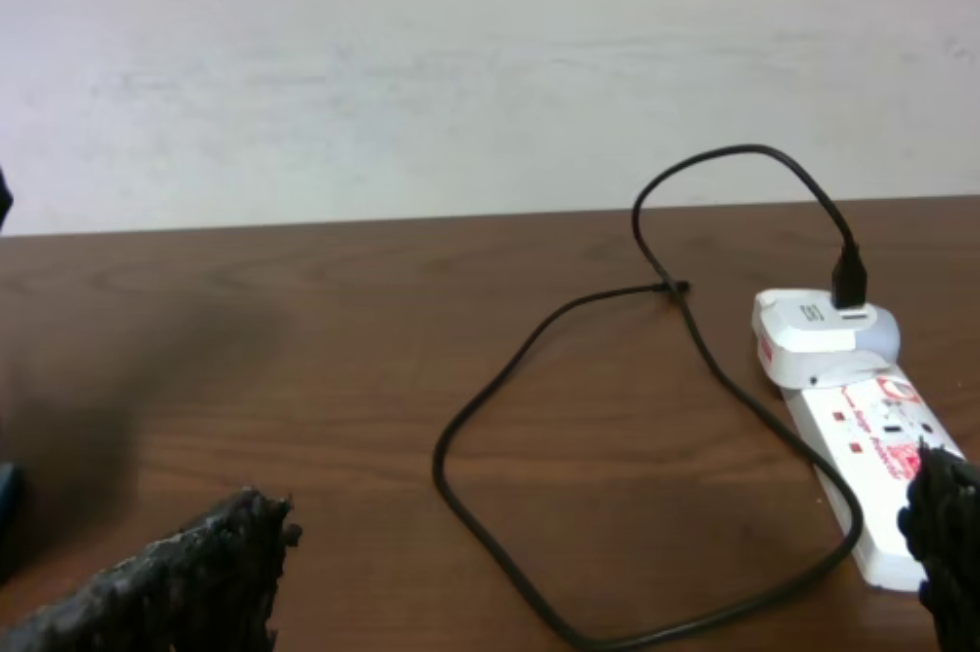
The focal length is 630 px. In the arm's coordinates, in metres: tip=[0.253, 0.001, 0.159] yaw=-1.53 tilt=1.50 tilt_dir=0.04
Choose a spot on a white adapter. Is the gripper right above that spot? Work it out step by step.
White adapter: at (829, 349)
Going straight down, the gripper lands: below the image
Gap right in the image ≈ 0.129 m
Gap up in the image ≈ 0.206 m
Image right, in the arm's axes = (cos(yaw), sin(yaw)) = (cos(-1.53), sin(-1.53)) = (0.041, -0.999)
Image up, in the arm's axes = (-sin(yaw), cos(yaw)) = (0.999, 0.041)
Move = gap right * image right + gap up * image up = 0.129 * (0.041, -0.999) + 0.206 * (0.999, 0.041) = (0.211, -0.120) m
Goal = tip + move = (0.253, 0.001) + (0.211, -0.120) = (0.464, -0.119) m
Length of the move = sqrt(0.211^2 + (-0.120)^2) = 0.243 m
Lined up (within 0.02 m)? 0.243 >= 0.02, so no
